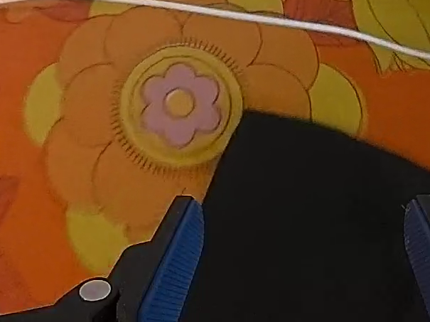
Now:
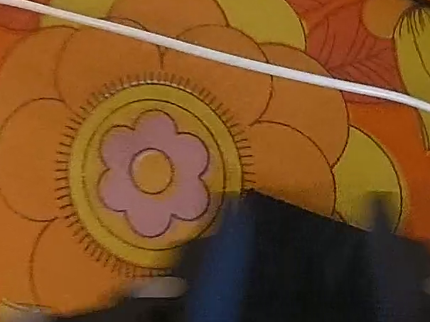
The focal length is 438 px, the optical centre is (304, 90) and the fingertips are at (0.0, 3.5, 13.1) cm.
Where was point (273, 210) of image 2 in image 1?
[265, 118]
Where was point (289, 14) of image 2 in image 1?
out of view
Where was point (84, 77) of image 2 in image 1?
[125, 47]
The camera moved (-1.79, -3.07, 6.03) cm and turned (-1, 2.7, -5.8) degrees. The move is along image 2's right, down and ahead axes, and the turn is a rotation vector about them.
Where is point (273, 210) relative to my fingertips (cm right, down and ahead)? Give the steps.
Same point in image 1: (265, 118)
Lens distortion: small
With the camera's turn undone = (265, 118) rotated by (1, -2.7, 5.8) degrees = (242, 105)
Shift in y = 105 − 210 = -105 px
Pixels from centre = 105 − 90 = 15 px
Depth = (focal length × move down − pixels from centre × move ahead) ÷ shift = (438 × (-3.07) − 15 × 6.03) ÷ (-105) = (-1344.66 − 90.45) ÷ (-105) = -1435.11 ÷ (-105) = 13.7 cm
Right of the camera = (x − centre x) × depth ÷ focal length = (273 − 304) × 13.7 ÷ 438 = -1.0 cm
Down from the camera = (y − centre y) × depth ÷ focal length = (210 − 90) × 13.7 ÷ 438 = 3.8 cm
From the fingertips = (right, down, depth) − fingertips = (-1.0, 3.8, 13.7) − (0.0, 3.5, 13.1) = (-1.0, 0.3, 0.6) cm
Would closing now pinch that exact spot? yes
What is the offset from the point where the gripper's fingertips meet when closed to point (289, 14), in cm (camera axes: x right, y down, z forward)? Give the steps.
Same point in image 1: out of view, so can't triangulate
Depth by eye ≈ 17.5 cm
Right of the camera = (x − centre x) × depth ÷ focal length = (289 − 304) × 17.5 ÷ 438 = -0.6 cm
Down from the camera = (y − centre y) × depth ÷ focal length = (14 − 90) × 17.5 ÷ 438 = -3.0 cm
From the fingertips = (right, down, depth) − fingertips = (-0.6, -3.0, 17.5) − (0.0, 3.5, 13.1) = (-0.6, -6.5, 4.4) cm
Would closing now pinch that exact spot? no
